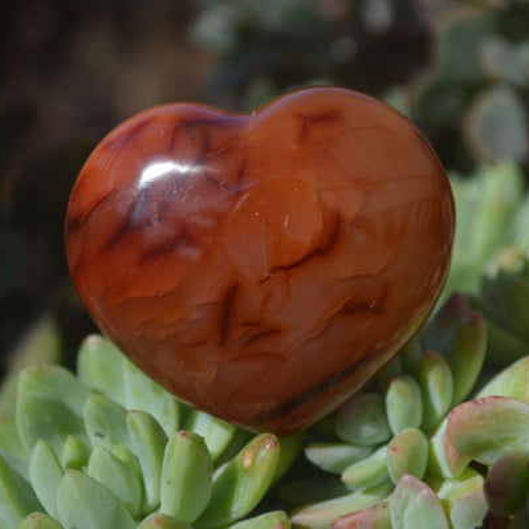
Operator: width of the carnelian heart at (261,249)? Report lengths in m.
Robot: 0.059 meters
